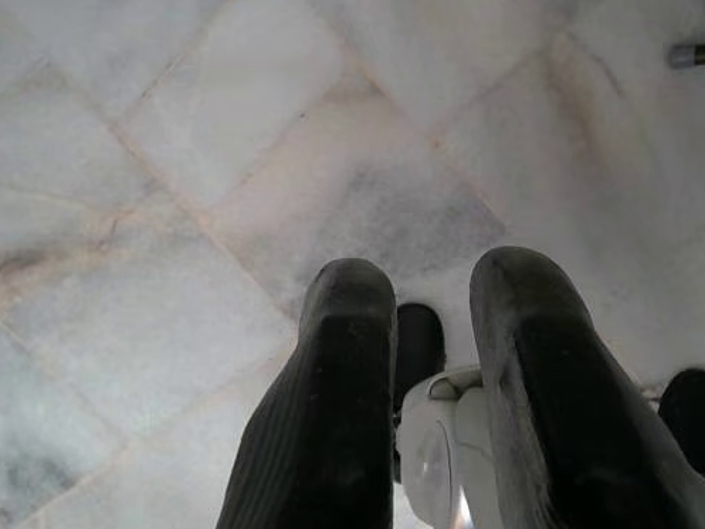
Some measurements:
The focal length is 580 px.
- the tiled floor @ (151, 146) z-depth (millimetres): 658
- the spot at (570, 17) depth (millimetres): 628
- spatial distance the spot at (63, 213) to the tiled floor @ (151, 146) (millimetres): 123
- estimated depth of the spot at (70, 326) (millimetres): 669
